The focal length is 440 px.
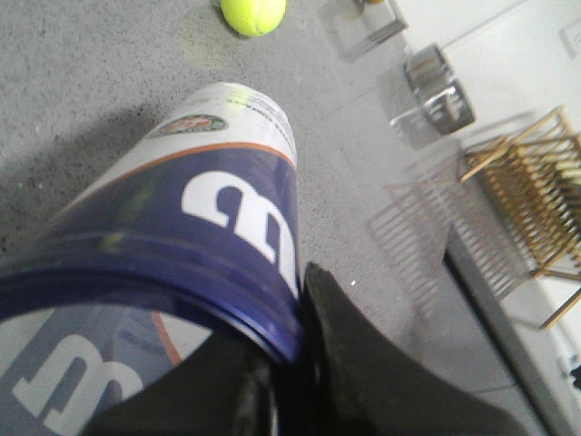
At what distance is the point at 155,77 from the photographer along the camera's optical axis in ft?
1.110

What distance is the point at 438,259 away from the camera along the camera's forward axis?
70.8 cm

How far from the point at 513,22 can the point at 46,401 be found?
4.319ft

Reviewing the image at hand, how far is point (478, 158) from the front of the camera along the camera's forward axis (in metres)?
1.237

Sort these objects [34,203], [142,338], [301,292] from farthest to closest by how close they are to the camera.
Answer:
1. [34,203]
2. [142,338]
3. [301,292]

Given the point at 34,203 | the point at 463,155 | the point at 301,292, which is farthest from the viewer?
the point at 463,155

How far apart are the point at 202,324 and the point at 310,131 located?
45.6cm

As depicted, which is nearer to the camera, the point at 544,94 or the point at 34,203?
the point at 34,203

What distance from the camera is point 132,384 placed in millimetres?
144

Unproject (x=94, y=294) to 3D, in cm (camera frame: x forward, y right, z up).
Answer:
(7.9, -3.5, -1.7)

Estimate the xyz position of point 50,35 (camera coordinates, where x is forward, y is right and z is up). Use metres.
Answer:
(0.275, -0.147, 0.099)

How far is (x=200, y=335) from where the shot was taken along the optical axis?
143 millimetres

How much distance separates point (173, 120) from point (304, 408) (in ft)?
0.360

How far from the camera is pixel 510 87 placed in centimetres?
123.1

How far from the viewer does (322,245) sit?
437 millimetres

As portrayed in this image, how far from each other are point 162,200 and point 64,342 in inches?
2.83

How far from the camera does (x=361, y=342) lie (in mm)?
79

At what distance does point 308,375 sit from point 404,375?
24 mm

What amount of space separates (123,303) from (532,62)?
134.5 centimetres

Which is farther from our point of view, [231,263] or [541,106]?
[541,106]

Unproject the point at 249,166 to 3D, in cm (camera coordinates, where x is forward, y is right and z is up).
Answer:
(12.7, -1.2, 0.9)

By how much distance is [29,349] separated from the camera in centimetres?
13.5

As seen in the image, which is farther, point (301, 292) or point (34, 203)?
point (34, 203)
